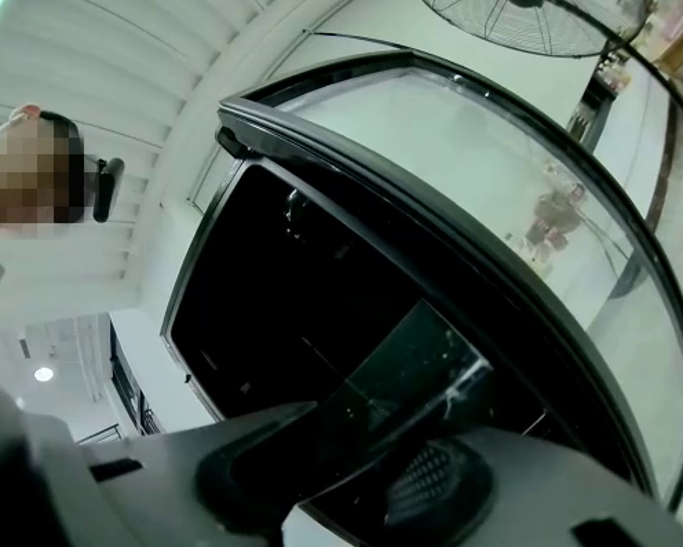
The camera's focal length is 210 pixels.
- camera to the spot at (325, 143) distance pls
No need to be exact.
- 5 in
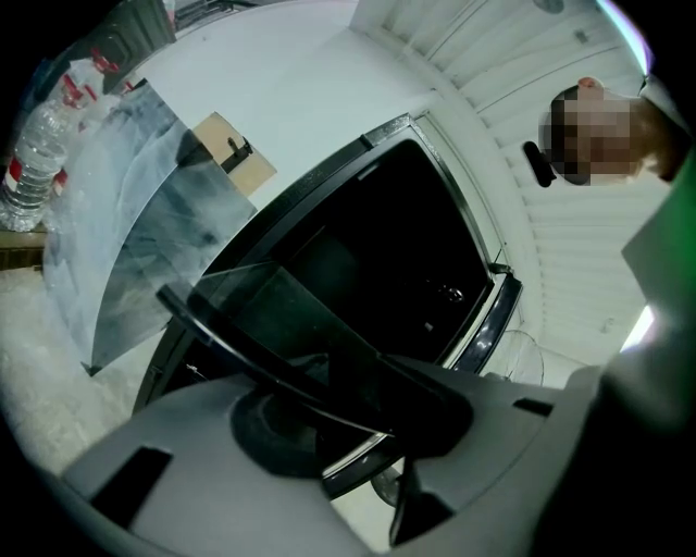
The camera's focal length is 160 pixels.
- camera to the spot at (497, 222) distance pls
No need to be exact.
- 57 in
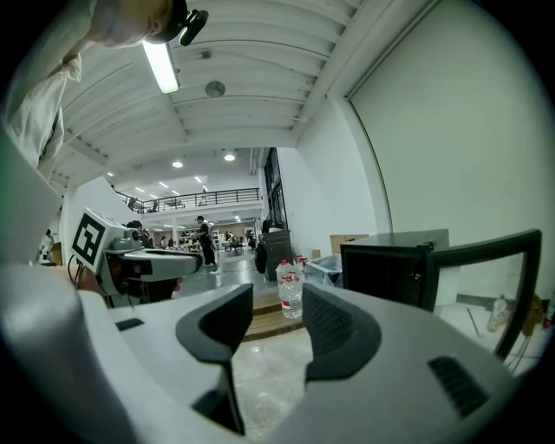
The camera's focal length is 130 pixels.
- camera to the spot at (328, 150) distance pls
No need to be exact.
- 57 in
